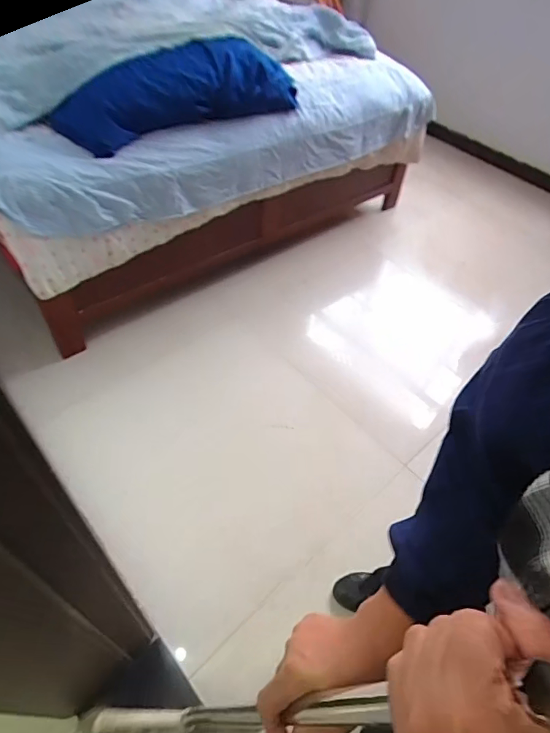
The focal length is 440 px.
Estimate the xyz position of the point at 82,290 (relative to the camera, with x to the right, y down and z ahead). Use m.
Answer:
(-0.567, -0.223, 1.300)

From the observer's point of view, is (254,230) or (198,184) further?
(254,230)

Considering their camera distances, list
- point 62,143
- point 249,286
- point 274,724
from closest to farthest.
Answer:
point 274,724 < point 62,143 < point 249,286

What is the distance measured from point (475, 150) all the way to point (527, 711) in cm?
275.3

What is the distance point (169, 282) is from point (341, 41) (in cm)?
112.4

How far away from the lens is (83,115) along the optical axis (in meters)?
1.197

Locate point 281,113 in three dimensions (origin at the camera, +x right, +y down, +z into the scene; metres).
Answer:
(0.021, -0.814, 1.417)

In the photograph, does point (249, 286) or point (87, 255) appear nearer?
point (87, 255)

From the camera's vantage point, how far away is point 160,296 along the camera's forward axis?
1543 millimetres

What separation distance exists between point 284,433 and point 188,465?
30.0 cm

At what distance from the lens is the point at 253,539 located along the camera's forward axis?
3.838ft

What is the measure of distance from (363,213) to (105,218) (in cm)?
126.5

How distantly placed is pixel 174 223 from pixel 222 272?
372 mm

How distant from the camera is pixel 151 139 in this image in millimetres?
1209

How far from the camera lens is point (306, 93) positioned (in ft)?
4.741

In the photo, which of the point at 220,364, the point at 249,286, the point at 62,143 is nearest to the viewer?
the point at 62,143

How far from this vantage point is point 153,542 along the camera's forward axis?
1.116 metres

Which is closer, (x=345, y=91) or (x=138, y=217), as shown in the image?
(x=138, y=217)

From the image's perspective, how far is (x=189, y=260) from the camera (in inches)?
58.85

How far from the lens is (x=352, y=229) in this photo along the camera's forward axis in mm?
2065

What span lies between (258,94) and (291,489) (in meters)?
1.191

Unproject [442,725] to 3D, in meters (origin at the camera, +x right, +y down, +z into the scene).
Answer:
(0.066, 0.141, 0.173)

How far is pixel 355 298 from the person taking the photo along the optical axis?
2.400 m
